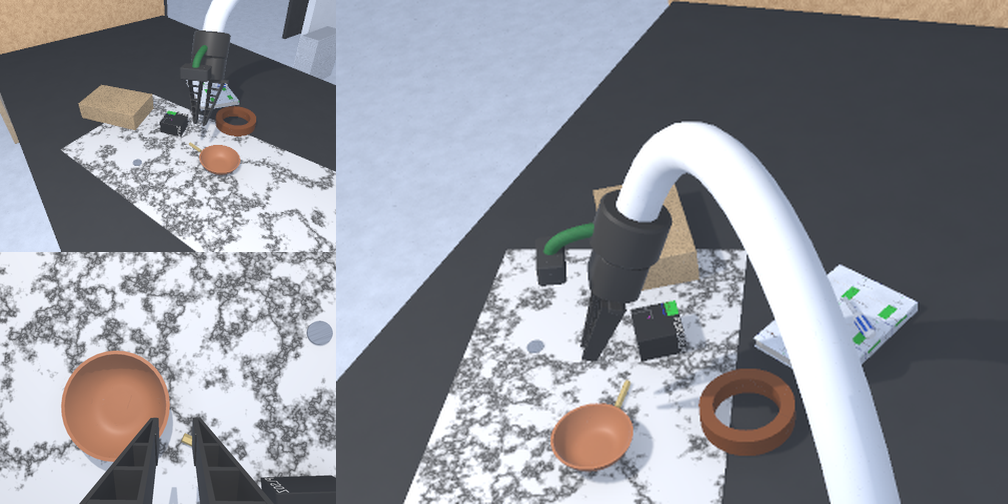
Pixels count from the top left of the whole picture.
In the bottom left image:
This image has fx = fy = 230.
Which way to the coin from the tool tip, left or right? right
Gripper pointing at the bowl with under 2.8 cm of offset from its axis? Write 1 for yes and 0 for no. 0
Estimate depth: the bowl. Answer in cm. roughly 21.7 cm
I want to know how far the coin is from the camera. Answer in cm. roughly 21.1 cm
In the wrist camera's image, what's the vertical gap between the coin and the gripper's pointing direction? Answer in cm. up 3.4 cm
